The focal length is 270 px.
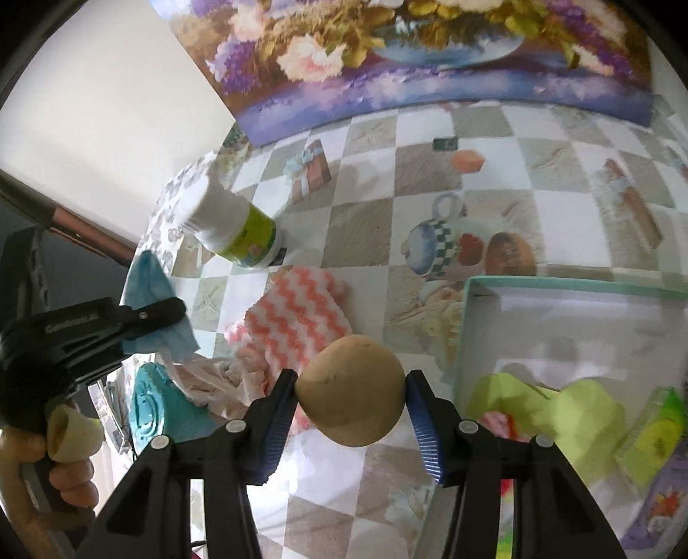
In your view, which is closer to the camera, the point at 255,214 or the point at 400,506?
the point at 400,506

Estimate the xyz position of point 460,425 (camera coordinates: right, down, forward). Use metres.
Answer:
(0.038, 0.046, 0.071)

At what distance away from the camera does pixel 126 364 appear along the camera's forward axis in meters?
0.37

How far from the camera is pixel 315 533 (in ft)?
0.48

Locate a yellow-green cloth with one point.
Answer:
(549, 411)

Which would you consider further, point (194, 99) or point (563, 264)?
point (194, 99)

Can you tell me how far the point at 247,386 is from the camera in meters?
0.19

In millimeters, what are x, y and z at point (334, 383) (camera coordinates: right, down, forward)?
(-4, 42, 103)

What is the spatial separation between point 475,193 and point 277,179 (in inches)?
9.31

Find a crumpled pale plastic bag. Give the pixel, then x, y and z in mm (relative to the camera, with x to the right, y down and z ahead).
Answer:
[209,381], at (-104, 76, 175)

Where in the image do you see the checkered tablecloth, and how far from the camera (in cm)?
(369,224), 23.1 cm

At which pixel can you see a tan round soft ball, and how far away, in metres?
[353,392], 0.102 metres

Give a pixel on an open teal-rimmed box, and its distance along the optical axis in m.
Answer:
(575, 287), 0.121 m

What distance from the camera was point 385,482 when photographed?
0.15 m

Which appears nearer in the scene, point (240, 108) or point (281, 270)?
point (281, 270)

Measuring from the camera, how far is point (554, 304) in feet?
0.46

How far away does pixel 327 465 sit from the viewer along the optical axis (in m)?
0.17

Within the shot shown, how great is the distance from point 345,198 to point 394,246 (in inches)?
3.06

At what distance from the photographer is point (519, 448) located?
0.190 feet

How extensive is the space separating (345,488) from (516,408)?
13.6cm

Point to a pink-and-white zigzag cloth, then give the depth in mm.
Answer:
(296, 322), 194 mm

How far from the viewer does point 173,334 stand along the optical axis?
0.484 ft

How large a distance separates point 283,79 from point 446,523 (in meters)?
0.48
